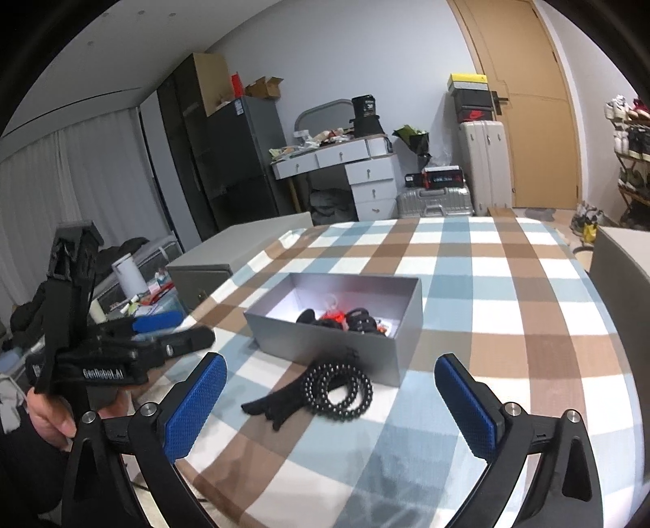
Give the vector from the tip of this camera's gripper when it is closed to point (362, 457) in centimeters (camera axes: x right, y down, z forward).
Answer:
(2.3, 10.2, 3.3)

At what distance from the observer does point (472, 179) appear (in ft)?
4.46

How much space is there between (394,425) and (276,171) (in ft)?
6.93

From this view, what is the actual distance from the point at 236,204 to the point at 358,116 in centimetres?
139.4

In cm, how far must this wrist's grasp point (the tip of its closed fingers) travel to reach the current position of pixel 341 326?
15.2

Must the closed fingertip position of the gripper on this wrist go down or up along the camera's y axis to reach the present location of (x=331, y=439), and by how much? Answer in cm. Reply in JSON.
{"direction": "down", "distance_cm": 9.7}

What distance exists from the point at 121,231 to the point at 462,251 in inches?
135.77

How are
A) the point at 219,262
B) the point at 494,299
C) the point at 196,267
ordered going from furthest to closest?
the point at 196,267 > the point at 219,262 > the point at 494,299

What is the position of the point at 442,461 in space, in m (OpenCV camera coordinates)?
(0.083, 0.134, 0.139)

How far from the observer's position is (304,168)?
1798mm

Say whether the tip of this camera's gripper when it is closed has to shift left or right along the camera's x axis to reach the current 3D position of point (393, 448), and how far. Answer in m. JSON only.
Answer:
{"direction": "right", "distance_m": 0.048}

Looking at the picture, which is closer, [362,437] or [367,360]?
[362,437]

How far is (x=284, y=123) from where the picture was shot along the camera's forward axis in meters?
2.07

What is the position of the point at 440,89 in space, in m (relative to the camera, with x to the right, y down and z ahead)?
(0.874, -1.549, 1.427)

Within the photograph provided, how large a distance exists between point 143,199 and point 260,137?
1.98 metres

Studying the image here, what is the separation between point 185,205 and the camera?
255.4 centimetres

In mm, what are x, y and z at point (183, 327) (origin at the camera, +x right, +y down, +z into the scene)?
(-278, 84, 404)

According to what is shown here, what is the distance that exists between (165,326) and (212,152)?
2476mm

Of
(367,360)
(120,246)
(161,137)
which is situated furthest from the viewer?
(161,137)

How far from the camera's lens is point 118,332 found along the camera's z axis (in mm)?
171

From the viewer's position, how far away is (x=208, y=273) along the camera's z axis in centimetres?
58.9

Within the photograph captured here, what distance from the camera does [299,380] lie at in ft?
0.78

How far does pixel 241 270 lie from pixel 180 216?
9.319 feet

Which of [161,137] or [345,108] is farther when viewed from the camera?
[161,137]

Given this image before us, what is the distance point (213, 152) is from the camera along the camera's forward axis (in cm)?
203.8

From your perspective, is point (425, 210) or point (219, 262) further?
point (425, 210)

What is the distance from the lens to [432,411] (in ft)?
0.60
